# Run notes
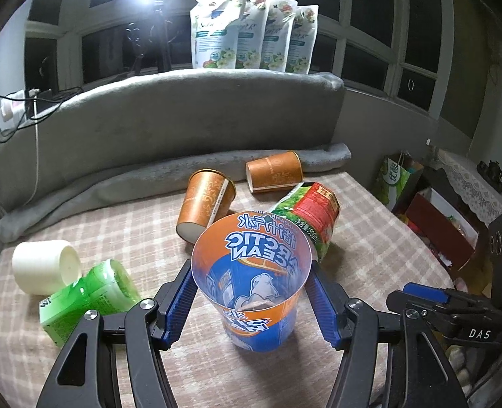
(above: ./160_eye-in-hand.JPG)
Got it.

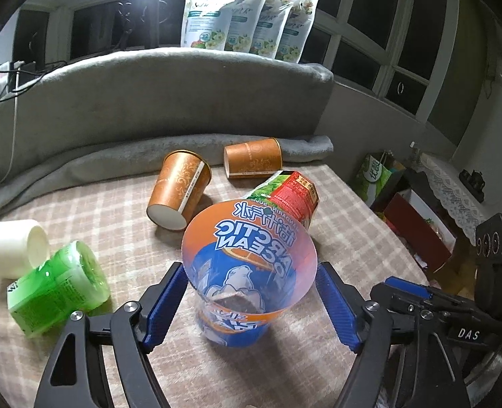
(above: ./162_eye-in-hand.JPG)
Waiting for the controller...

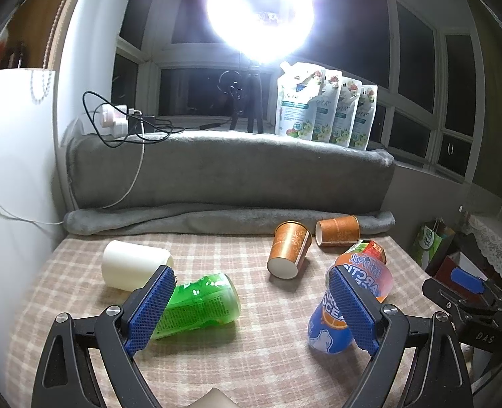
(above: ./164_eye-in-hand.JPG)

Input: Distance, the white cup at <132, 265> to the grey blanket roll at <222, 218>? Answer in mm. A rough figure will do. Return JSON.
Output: {"result_mm": 215}
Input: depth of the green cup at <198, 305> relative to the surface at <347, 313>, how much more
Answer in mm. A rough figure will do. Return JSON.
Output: {"result_mm": 122}
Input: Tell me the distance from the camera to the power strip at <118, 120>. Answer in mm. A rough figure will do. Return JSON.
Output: {"result_mm": 345}
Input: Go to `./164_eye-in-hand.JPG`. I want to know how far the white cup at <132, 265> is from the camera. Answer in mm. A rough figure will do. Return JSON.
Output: {"result_mm": 231}
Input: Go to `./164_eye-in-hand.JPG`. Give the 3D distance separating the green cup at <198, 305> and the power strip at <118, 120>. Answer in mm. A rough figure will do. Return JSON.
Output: {"result_mm": 392}
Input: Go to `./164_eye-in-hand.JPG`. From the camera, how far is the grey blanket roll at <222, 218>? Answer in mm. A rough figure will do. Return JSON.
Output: {"result_mm": 416}
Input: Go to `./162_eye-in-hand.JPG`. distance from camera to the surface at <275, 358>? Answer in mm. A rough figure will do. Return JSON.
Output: {"result_mm": 152}
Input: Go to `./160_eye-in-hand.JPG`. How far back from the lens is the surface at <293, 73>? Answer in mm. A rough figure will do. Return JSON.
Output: {"result_mm": 447}
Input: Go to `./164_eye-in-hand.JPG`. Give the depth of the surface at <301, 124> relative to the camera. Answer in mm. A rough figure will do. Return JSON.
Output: {"result_mm": 503}
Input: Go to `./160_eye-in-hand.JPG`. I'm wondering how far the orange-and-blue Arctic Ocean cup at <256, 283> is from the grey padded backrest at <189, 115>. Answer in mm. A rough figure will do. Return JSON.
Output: {"result_mm": 290}
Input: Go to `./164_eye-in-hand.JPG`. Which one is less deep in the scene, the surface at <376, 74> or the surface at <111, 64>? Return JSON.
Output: {"result": "surface at <111, 64>"}
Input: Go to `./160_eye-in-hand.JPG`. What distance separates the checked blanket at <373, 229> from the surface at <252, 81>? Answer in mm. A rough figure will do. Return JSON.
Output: {"result_mm": 328}
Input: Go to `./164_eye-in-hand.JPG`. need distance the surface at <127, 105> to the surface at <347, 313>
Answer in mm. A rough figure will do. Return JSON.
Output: {"result_mm": 1142}
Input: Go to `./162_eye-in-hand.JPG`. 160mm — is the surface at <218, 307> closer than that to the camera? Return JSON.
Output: {"result": true}
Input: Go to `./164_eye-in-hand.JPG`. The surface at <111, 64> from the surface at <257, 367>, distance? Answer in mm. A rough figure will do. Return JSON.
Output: {"result_mm": 892}
